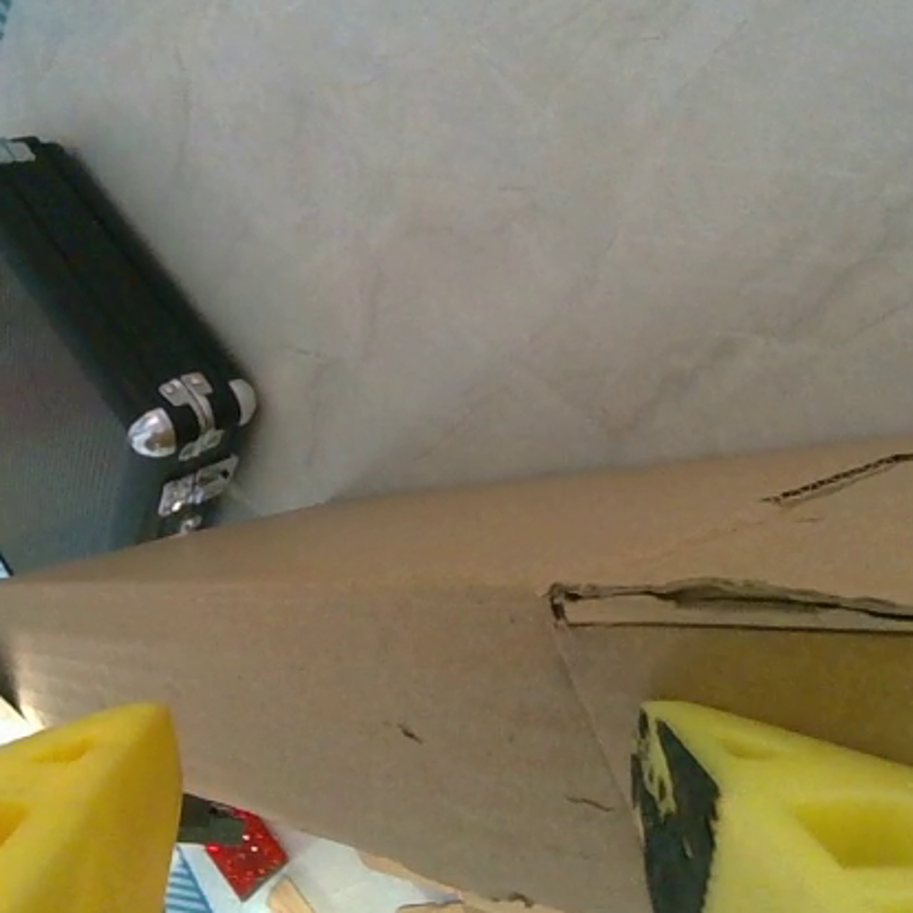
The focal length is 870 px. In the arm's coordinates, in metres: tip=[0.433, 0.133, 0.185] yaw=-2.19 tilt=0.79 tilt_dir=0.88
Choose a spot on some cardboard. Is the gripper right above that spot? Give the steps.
Cardboard: pixel (409, 678)
Going straight down, the gripper lands at: (568, 625)
Gap right in the picture ≈ -0.028 m
Gap up in the picture ≈ -0.023 m
Picture right, in the arm's axes = (cos(yaw), sin(yaw)) = (cos(-2.19), sin(-2.19)) = (-0.580, -0.814)
Picture up, in the arm's axes = (-sin(yaw), cos(yaw)) = (0.814, -0.580)
Move = gap right × picture right + gap up × picture up = -0.028 × (-0.580, -0.814) + (-0.023) × (0.814, -0.580) = (-0.002, 0.036) m
Target = tip + move = (0.433, 0.133) + (-0.002, 0.036) = (0.431, 0.169) m
Distance to move = √((-0.002)² + 0.036²) = 0.036 m
Lined up (within 0.02 m)? 0.036 ≥ 0.02, so no
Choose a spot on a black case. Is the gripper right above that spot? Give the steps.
Black case: pixel (100, 402)
Going straight down, the gripper lands at: (568, 625)
Gap right in the picture ≈ -0.297 m
Gap up in the picture ≈ -0.074 m (as if seen from straight overhead; perspective puts the point's pixel above the landing spot)
Picture right, in the arm's axes = (cos(yaw), sin(yaw)) = (cos(-2.19), sin(-2.19)) = (-0.580, -0.814)
Picture up, in the arm's axes = (-sin(yaw), cos(yaw)) = (0.814, -0.580)
Move = gap right × picture right + gap up × picture up = -0.297 × (-0.580, -0.814) + (-0.074) × (0.814, -0.580) = (0.112, 0.285) m
Target = tip + move = (0.433, 0.133) + (0.112, 0.285) = (0.545, 0.418) m
Distance to move = √(0.112² + 0.285²) = 0.306 m
Lined up (within 0.02 m)? 0.306 ≥ 0.02, so no
